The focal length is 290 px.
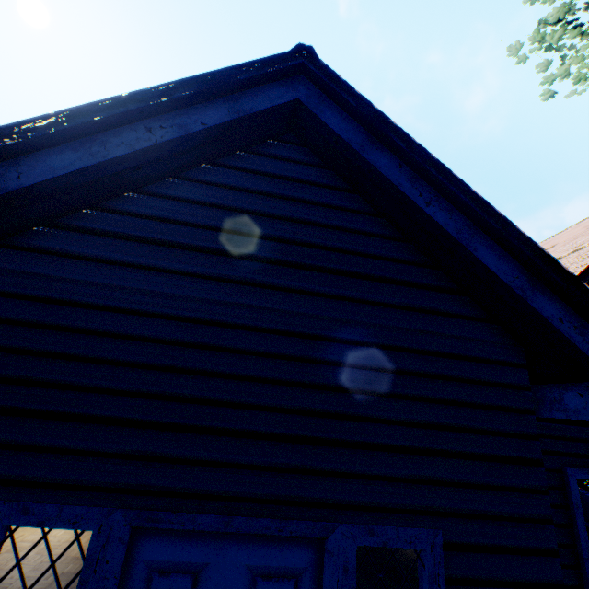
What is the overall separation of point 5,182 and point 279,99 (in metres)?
1.71

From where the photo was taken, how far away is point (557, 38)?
3.90 meters

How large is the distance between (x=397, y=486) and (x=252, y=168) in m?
2.56

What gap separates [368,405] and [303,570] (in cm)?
98

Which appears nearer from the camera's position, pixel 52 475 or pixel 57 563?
pixel 52 475

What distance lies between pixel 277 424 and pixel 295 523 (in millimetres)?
531

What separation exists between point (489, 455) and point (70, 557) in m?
7.07

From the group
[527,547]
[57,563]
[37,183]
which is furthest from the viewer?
[57,563]

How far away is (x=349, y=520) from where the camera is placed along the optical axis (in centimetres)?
175

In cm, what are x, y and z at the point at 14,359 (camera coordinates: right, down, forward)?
(-167, 39, 175)

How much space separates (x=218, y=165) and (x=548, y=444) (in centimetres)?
451

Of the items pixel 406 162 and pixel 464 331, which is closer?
pixel 406 162

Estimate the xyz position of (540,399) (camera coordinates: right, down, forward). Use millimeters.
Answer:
(2054, 879, 2457)

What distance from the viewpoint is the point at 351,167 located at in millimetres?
2449

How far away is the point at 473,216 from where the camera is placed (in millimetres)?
1957

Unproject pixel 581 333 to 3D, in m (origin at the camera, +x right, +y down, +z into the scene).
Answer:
(1.78, 0.24, 1.83)

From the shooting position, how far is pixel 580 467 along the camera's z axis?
326cm

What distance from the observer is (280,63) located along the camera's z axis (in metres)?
2.08

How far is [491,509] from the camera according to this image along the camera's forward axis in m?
1.90

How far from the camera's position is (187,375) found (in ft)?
6.15

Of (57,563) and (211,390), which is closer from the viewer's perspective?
(211,390)

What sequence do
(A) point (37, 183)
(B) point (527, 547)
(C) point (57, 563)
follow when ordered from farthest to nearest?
(C) point (57, 563), (B) point (527, 547), (A) point (37, 183)

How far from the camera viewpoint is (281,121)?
8.25 feet
